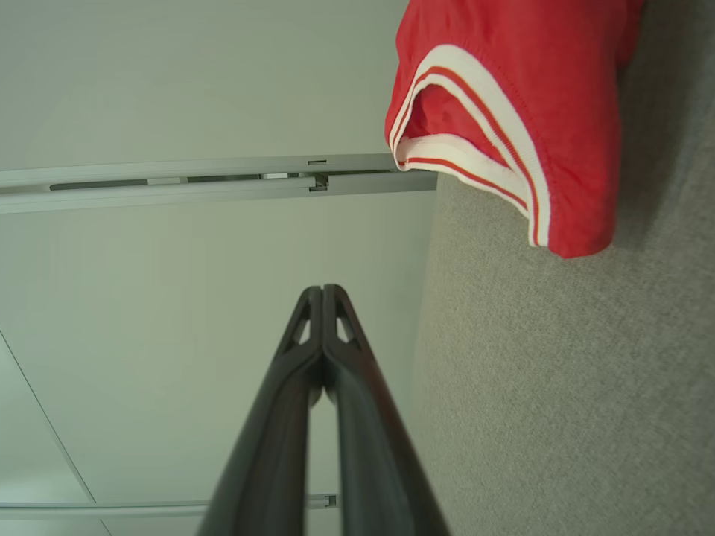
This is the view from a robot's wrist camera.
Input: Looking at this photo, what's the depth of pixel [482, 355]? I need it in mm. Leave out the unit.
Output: 268
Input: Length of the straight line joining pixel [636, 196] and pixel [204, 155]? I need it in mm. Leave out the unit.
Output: 602
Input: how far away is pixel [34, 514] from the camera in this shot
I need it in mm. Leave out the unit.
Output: 886
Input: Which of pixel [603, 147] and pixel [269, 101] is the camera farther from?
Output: pixel [269, 101]
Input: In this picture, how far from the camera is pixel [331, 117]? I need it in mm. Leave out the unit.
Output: 611
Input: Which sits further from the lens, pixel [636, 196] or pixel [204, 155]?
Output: pixel [204, 155]
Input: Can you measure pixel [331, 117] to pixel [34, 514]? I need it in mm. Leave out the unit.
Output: 1302
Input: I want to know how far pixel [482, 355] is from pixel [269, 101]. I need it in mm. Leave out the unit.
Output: 512
